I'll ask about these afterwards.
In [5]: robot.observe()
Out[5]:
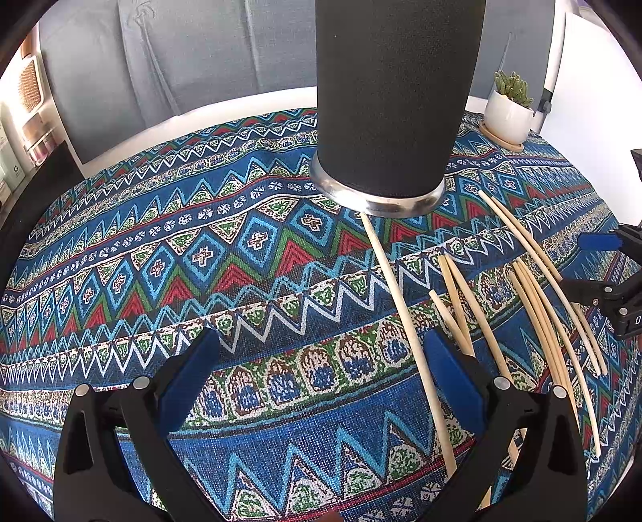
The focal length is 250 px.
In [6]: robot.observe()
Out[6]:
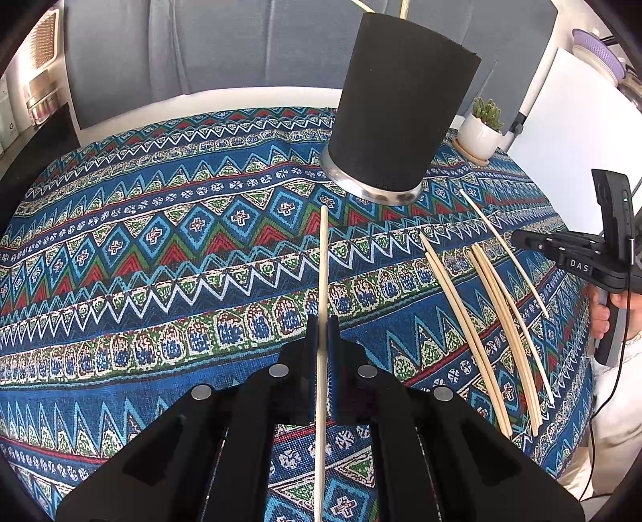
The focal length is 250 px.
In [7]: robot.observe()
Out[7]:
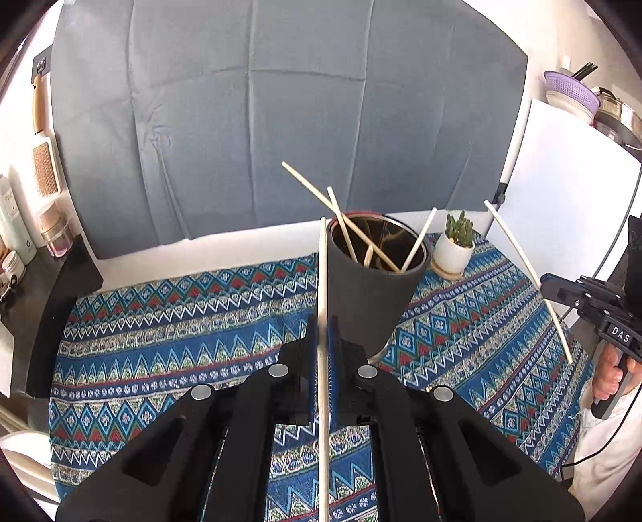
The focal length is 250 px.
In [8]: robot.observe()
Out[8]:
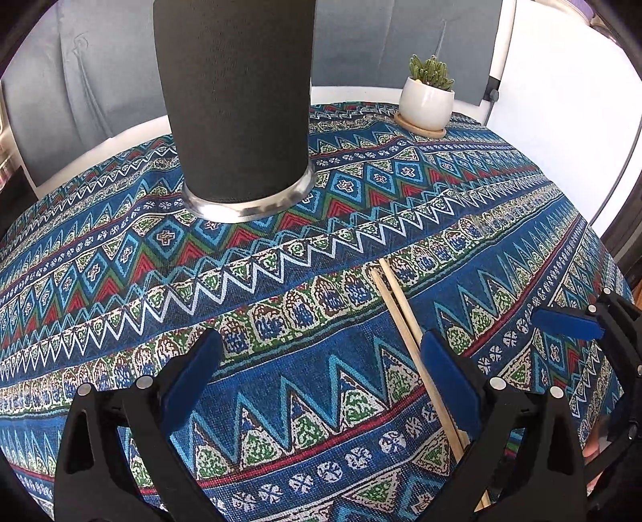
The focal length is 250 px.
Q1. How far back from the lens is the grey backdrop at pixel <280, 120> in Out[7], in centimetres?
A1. 36.4

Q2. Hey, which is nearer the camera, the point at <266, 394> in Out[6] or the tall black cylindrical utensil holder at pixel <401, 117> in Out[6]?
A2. point at <266, 394> in Out[6]

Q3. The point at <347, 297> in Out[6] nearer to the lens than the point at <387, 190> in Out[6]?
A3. Yes.

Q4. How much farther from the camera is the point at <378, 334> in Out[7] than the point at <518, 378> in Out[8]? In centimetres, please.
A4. 16.0

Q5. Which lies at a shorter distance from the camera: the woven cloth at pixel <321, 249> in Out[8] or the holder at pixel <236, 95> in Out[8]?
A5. holder

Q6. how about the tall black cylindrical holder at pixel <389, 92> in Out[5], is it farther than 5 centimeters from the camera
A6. Yes.

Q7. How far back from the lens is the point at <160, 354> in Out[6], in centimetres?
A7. 11.6

